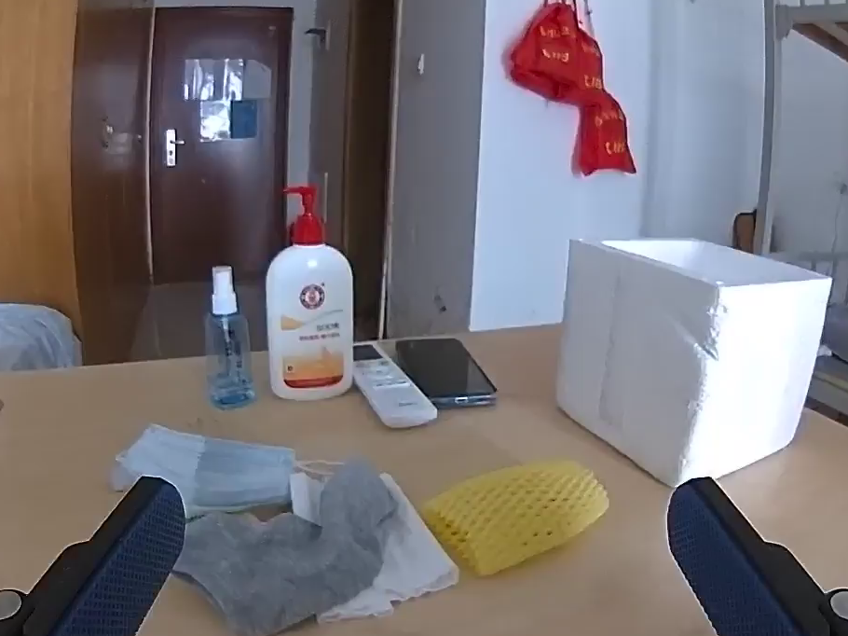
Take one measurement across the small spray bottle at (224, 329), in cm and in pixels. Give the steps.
Actual size ≈ 13.1 cm
Edges: (217, 267), (233, 408)
Apparent size = √((233 − 217)² + (408 − 267)²) = 142 px
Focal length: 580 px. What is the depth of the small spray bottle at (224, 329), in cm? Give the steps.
Distance from the camera = focal length × actual size / apparent size = 580 × 13.1 / 142 = 53.5 cm
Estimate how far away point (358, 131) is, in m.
3.049
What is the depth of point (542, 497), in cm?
34.3
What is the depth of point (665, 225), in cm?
217.7
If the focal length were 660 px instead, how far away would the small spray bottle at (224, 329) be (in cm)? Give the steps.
Distance from the camera = focal length × actual size / apparent size = 660 × 13.1 / 142 = 60.9 cm
